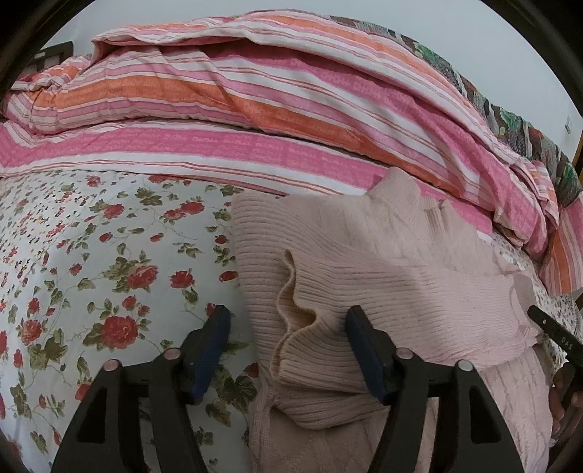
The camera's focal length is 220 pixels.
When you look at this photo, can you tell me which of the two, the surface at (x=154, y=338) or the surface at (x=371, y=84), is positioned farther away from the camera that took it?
The farther one is the surface at (x=371, y=84).

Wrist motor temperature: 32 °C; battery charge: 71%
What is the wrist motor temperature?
The wrist motor temperature is 32 °C.

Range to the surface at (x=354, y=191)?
223 mm.

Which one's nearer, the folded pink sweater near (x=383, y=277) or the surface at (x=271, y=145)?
The nearer one is the folded pink sweater near (x=383, y=277).

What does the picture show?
A black gripper reaches toward a crumpled beige-pink cloth lying on a floral sheet, with a striped pink and orange fabric behind it.

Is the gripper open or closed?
Open

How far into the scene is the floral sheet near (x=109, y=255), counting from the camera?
Somewhere near 114 mm.

